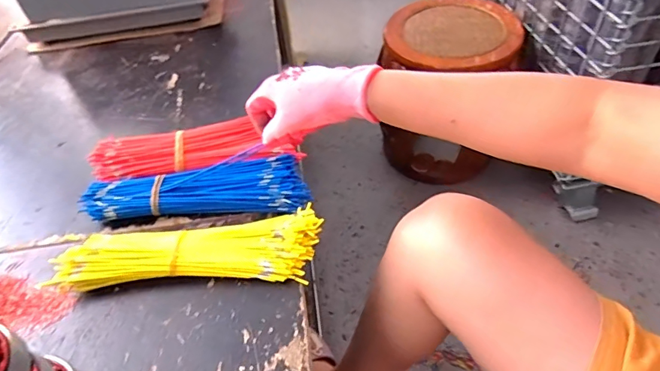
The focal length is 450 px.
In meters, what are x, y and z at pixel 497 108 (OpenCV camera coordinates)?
(0.134, -0.062, 0.356)

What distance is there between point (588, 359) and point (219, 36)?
0.694m

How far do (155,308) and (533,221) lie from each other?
3.105 ft

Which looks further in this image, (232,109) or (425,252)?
(232,109)

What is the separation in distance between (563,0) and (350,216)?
679mm

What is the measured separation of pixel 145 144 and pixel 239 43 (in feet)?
0.930

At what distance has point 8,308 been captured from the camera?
44.7 cm

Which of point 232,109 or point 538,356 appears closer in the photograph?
point 538,356

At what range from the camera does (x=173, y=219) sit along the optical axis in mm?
508

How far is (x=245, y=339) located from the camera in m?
0.407

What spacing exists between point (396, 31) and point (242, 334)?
0.847 metres

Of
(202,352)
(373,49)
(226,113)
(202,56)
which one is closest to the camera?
(202,352)

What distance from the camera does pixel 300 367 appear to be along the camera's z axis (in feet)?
1.259

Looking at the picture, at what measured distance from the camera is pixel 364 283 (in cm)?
105.7

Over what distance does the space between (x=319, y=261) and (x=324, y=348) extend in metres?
0.369

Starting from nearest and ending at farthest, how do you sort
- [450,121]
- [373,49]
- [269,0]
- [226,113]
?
[450,121]
[226,113]
[269,0]
[373,49]

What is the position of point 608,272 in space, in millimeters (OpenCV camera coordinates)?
(631, 198, 1010)

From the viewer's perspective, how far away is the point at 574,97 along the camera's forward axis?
1.094 feet

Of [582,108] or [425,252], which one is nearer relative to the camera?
[582,108]

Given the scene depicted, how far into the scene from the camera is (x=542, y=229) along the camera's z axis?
1.090m

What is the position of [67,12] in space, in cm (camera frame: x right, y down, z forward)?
(-44.7, -29.4, 75.7)

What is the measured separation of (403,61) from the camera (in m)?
1.003

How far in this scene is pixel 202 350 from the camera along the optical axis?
40.6 centimetres
